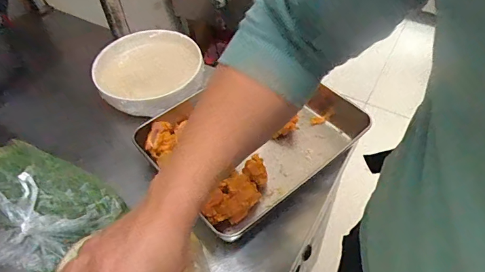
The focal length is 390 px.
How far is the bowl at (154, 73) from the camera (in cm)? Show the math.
Edges: (90, 72), (204, 72)
Actual size ≈ 20.2 cm
Size in pixels = 204 - 90 = 114 px
Distance = focal length × actual size / size in pixels = 390 × 20.2 / 114 = 69.1 cm
